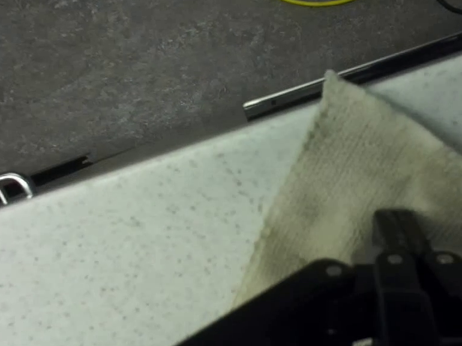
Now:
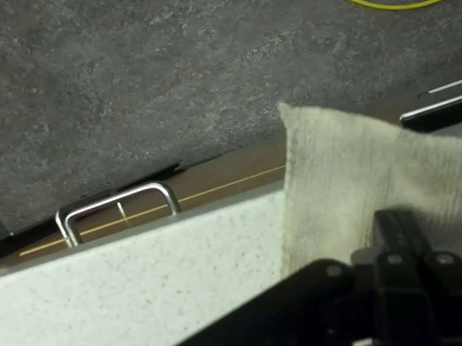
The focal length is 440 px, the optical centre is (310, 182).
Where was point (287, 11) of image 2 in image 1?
[203, 2]
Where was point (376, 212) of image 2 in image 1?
moved
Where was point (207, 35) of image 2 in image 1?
[119, 21]
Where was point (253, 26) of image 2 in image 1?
[168, 15]
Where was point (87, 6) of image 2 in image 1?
out of view
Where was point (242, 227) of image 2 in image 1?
[56, 212]
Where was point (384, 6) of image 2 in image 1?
[301, 2]
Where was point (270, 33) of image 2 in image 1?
[186, 23]
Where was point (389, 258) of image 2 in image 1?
on the gripper
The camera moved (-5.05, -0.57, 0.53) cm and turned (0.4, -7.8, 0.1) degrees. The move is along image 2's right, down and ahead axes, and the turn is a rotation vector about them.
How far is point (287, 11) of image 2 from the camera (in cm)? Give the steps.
Same point in image 1: (203, 2)
Lens distortion: small
Without the rotation = (203, 2) rotated by (-0.4, 7.8, -0.1) degrees = (265, 10)
Shift in x = 265 − 287 = -22 px
Pixels from centre = 265 − 310 = -45 px
Depth = (focal length × move right − pixels from centre × move ahead) / shift = (440 × (-5.05) − (-45) × 0.53) / (-22) = (-2222 − (-23.85)) / (-22) = -2198.15 / (-22) = 99.9 cm
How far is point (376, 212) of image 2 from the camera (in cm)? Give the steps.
Same point in image 1: it moved, so can't triangulate
Depth by eye ≈ 16.6 cm
